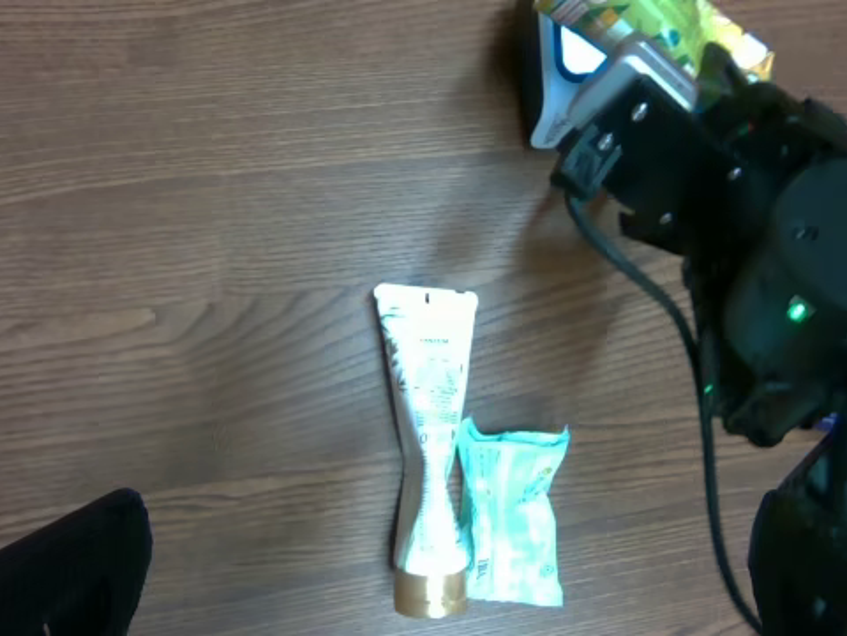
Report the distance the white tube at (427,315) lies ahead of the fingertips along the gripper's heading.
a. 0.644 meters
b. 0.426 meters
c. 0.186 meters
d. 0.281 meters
d. 0.281 meters
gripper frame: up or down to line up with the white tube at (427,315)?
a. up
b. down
b. down
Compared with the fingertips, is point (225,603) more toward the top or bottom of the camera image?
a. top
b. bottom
b. bottom
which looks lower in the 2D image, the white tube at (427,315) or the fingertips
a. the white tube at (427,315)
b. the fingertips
b. the fingertips
